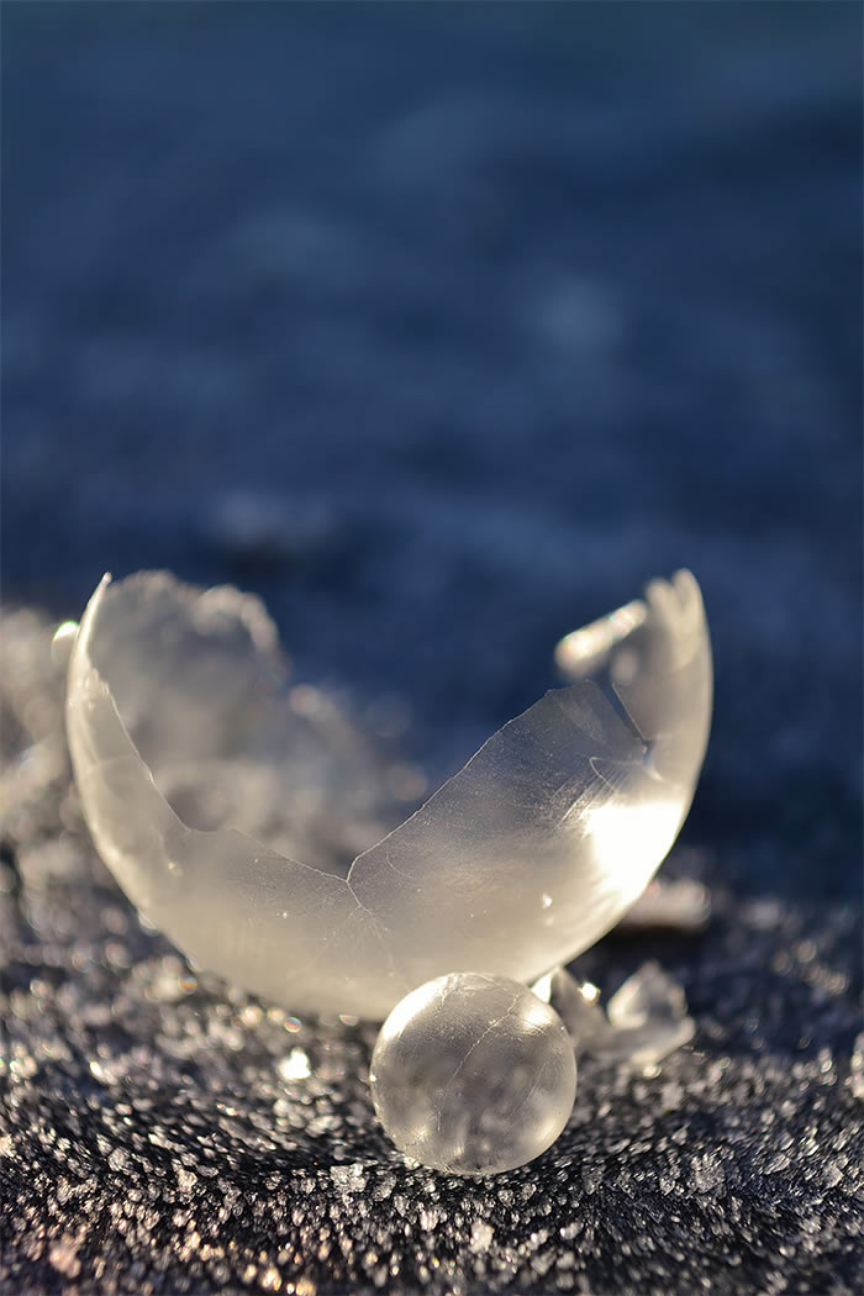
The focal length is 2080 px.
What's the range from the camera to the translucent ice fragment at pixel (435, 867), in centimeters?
13.4

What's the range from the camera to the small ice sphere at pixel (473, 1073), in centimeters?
13.0

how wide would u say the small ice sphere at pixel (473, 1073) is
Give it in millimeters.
13

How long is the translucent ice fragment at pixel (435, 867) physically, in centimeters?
4.1

